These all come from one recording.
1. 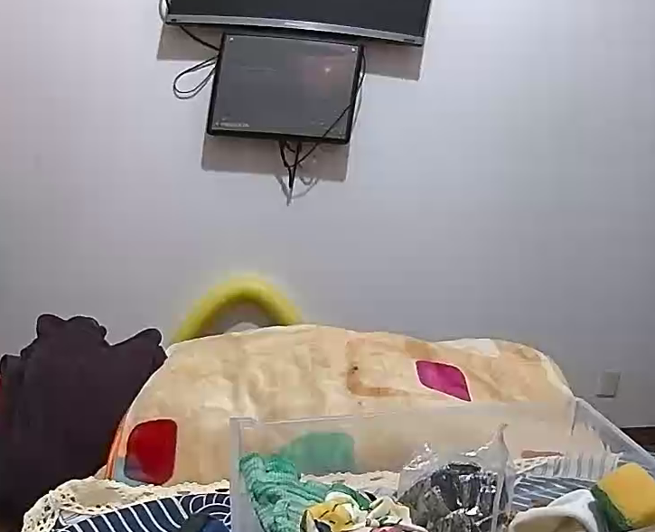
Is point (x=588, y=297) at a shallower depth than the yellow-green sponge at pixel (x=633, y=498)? No
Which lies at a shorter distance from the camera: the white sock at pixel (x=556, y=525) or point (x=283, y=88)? The white sock at pixel (x=556, y=525)
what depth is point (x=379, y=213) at 5.3 feet
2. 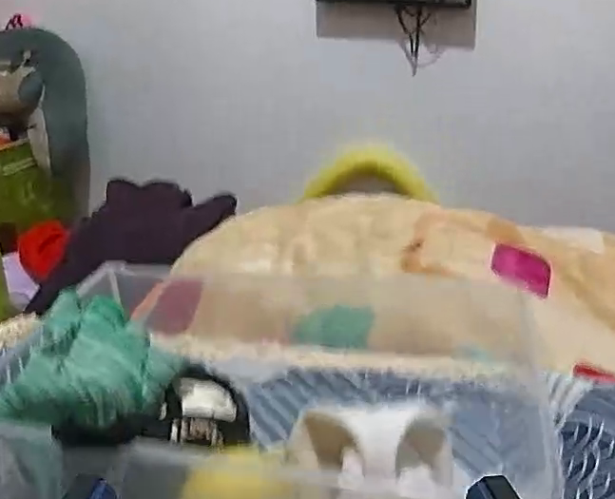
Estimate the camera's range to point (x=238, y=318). 1.1 feet
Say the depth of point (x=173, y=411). 0.9 feet
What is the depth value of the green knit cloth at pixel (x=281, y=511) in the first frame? 0.8 feet
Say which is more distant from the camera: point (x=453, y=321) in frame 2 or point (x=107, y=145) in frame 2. Point (x=107, y=145) in frame 2
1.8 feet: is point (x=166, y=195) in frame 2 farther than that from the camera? Yes
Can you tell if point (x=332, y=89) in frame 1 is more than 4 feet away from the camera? Yes
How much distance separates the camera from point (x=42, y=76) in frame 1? 4.7 feet
